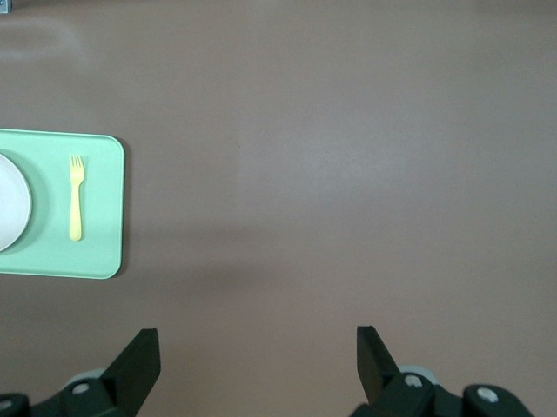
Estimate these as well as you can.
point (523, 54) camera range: 23.7 in
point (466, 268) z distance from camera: 24.7 in
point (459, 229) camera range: 24.5 in
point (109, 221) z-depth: 24.5 in
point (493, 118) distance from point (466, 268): 11.1 in
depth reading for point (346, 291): 24.9 in
